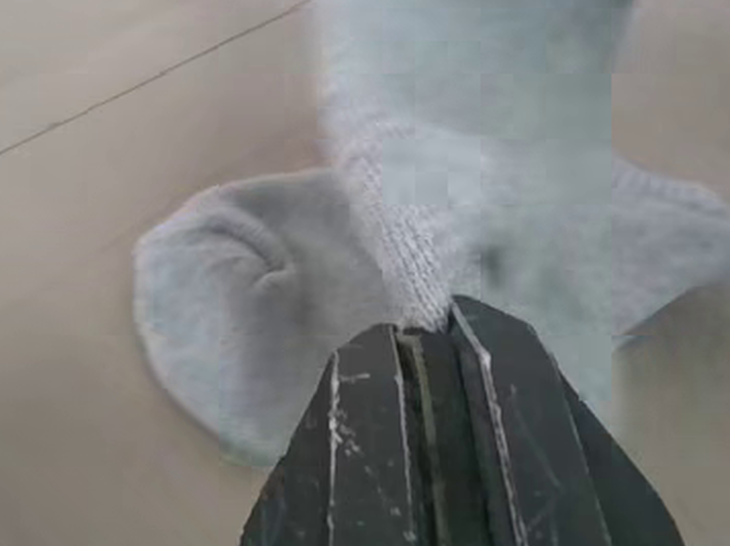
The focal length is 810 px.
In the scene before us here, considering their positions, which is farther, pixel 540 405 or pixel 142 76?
pixel 142 76

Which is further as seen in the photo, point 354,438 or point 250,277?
point 250,277

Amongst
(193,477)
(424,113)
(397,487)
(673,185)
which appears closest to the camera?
(397,487)

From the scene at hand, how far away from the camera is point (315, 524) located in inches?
2.43

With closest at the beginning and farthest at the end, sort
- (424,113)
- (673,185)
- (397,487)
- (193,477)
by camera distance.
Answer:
(397,487) → (424,113) → (193,477) → (673,185)

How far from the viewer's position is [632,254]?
9.10 inches

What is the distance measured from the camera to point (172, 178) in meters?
0.232

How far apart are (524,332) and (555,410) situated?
0.012 meters

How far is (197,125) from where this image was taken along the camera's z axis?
246 millimetres

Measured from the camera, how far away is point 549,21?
0.152m

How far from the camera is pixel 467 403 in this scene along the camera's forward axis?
0.073 meters

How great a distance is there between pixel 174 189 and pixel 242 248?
0.112ft

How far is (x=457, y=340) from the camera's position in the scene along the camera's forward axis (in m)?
0.081

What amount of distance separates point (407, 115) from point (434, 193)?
0.069ft

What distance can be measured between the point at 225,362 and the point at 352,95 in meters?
0.086

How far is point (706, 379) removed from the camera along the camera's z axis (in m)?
0.234

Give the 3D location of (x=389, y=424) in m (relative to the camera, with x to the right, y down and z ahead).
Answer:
(0.002, 0.013, 0.069)

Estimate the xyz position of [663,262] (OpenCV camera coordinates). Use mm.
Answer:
(86, -3, 235)

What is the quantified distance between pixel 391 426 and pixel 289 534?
1.3cm

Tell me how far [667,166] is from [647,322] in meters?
0.074

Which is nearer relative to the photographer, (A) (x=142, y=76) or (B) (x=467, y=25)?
(B) (x=467, y=25)

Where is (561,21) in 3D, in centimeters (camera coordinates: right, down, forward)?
(3.6, -4.7, 15.3)

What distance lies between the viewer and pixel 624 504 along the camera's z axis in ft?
0.206
